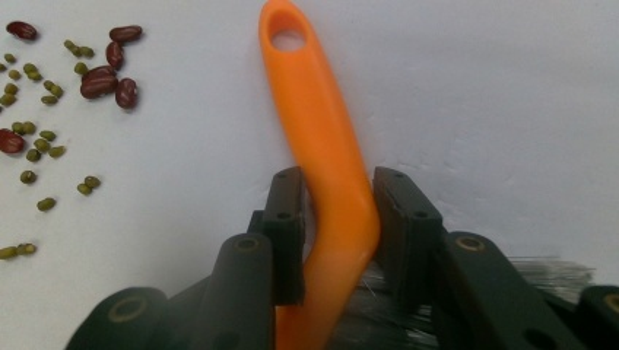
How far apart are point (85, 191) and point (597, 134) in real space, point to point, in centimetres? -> Just about 18.8 centimetres.
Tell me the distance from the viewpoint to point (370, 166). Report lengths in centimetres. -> 11.5 centimetres, roughly.
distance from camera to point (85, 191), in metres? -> About 0.118 metres from the camera.
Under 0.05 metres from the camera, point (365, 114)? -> no
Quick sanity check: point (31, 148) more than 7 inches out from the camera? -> no
